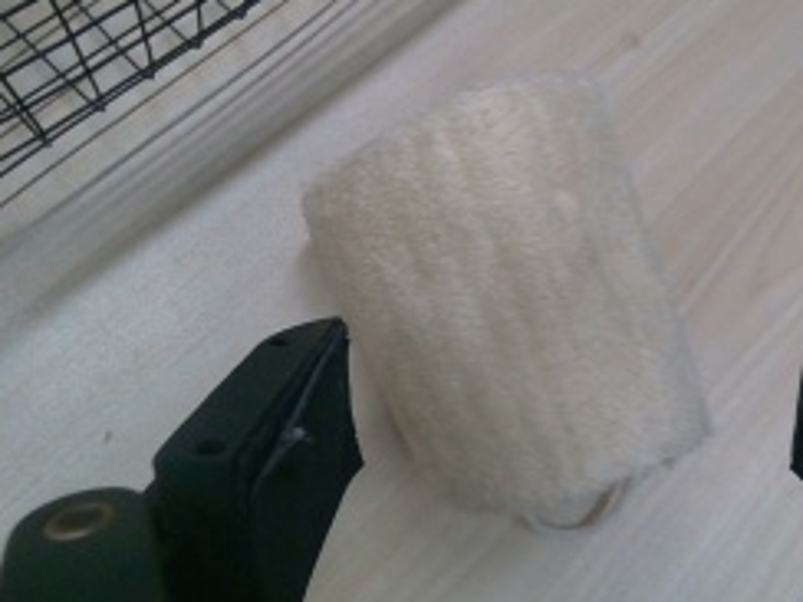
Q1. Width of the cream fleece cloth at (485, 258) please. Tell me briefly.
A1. The cream fleece cloth at (485, 258): about 2.3 inches.

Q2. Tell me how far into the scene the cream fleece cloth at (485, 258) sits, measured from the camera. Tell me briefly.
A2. 4.9 inches from the camera.

